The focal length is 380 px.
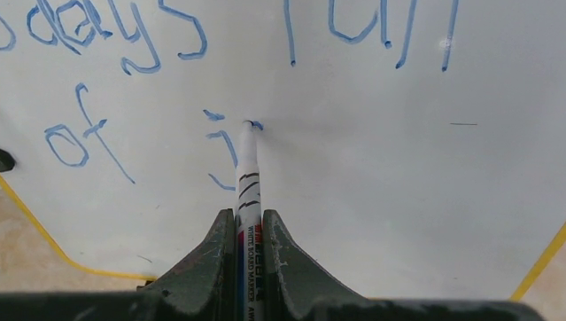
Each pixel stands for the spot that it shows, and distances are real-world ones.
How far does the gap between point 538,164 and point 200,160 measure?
0.164m

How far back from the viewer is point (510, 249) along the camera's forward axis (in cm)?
22.2

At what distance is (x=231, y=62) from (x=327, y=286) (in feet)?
0.371

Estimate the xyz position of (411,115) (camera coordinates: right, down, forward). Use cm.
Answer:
(5.5, -1.9, 16.9)

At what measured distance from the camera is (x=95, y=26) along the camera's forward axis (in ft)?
0.520

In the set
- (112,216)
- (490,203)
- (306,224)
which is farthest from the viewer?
(112,216)

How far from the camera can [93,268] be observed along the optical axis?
0.321 meters

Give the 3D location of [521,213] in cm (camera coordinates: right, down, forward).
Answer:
(12.2, 2.7, 20.0)

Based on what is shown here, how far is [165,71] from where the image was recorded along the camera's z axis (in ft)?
0.558

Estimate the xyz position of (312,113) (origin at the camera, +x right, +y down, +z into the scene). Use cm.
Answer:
(1.3, -2.1, 17.6)

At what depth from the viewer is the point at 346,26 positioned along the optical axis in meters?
0.145

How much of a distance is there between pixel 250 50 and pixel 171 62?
0.037 metres

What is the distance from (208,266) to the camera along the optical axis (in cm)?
8.6

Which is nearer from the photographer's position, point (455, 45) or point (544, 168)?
point (455, 45)

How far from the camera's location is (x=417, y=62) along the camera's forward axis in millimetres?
151

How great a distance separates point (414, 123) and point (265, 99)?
0.067m

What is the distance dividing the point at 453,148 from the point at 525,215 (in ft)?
0.203

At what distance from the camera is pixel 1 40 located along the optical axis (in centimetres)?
16.9

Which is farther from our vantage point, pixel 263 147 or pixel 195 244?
pixel 195 244

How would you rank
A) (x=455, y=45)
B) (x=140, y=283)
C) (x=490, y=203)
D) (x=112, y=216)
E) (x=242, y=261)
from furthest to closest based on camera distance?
(x=140, y=283) > (x=112, y=216) > (x=490, y=203) > (x=455, y=45) > (x=242, y=261)

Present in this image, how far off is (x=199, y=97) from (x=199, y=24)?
3.7 cm

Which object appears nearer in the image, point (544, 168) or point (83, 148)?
point (544, 168)

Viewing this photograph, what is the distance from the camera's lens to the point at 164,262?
295 millimetres
